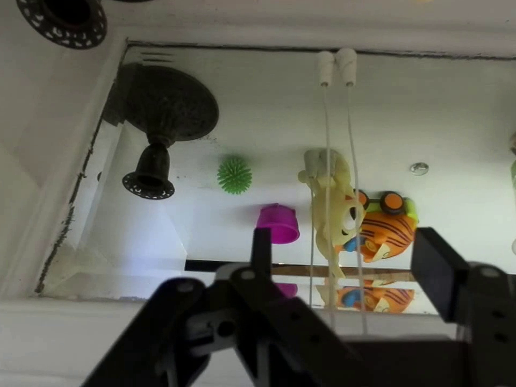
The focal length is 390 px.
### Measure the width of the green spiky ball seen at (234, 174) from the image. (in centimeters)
Looks like 3.8 centimeters.

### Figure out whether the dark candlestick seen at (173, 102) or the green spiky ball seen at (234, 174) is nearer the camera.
The dark candlestick, by the look of it.

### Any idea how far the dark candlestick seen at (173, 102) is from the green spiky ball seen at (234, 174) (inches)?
approx 4.2 inches

